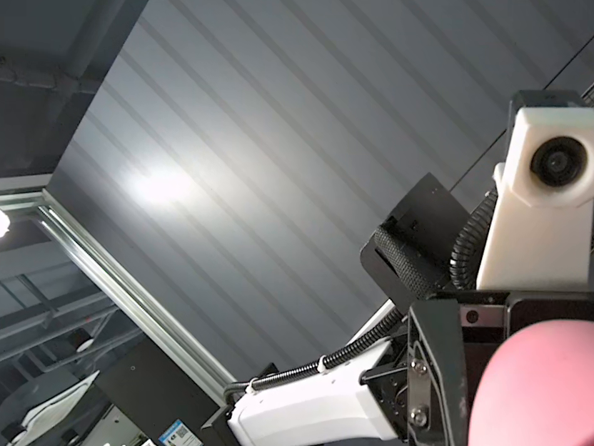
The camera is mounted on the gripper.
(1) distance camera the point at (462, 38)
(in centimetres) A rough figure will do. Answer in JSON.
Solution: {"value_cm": 64}
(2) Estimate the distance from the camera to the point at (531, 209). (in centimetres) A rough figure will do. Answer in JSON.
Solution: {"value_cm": 18}
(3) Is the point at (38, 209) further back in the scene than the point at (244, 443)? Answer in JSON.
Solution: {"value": true}
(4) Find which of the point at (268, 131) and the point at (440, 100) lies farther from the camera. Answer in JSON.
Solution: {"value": "point at (268, 131)"}
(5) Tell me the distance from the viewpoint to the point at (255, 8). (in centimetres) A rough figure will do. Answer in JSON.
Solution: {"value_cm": 75}
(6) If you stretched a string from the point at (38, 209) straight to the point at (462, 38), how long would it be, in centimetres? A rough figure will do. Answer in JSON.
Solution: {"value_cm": 72}
